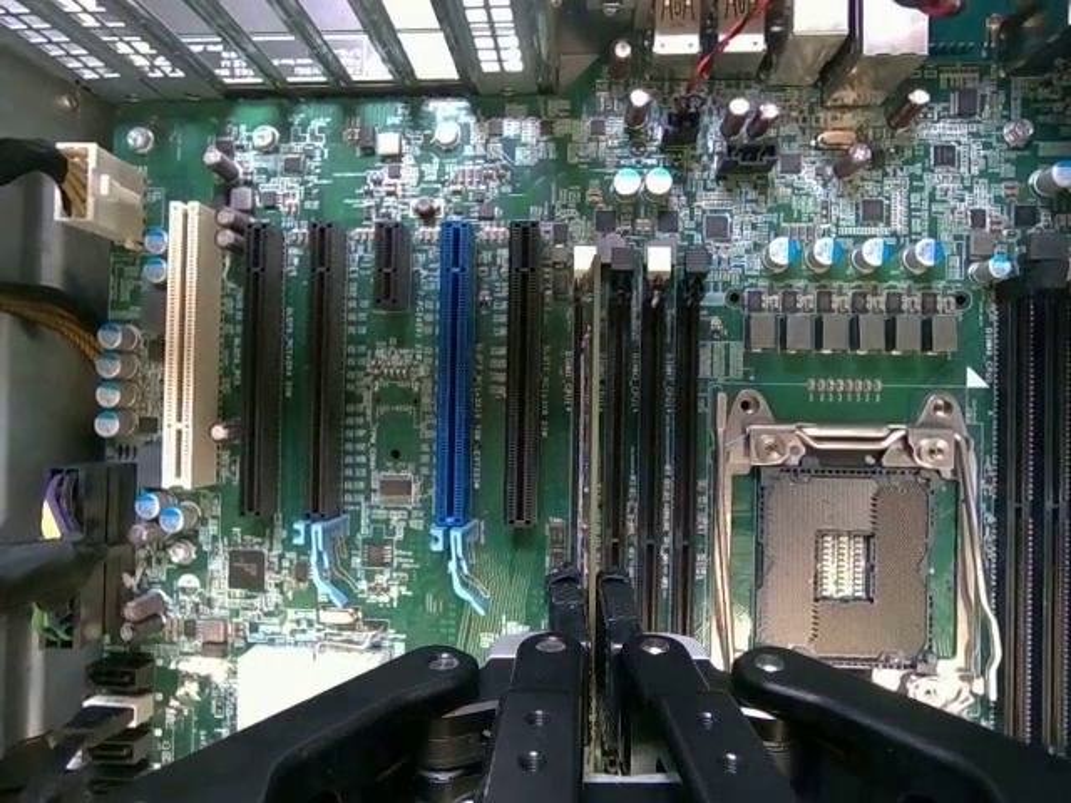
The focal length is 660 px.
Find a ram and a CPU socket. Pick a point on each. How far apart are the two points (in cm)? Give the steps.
Ram: pixel (588, 419), depth ≈ 19.4 cm
CPU socket: pixel (837, 552), depth ≈ 19.3 cm
Offset across the image ≈ 8.3 cm
Depth offset = 19.4 - 19.3 = 0.1 cm
Straight-line distance = √(offset across the image² + depth offset²) = √(8.3² + 0.1²) = 8.3 cm
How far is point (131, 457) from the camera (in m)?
0.209
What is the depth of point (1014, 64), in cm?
19.1
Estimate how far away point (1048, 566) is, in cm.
18.6
